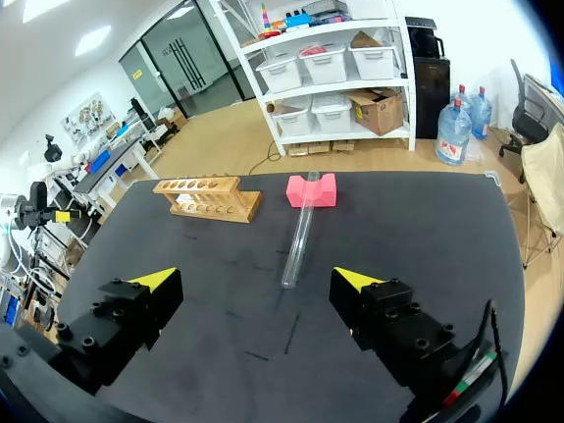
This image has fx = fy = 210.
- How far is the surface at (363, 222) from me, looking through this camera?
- 31.2cm
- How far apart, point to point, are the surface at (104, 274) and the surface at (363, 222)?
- 65.0cm
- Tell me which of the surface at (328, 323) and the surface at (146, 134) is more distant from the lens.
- the surface at (146, 134)
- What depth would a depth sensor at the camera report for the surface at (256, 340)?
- 24.2cm
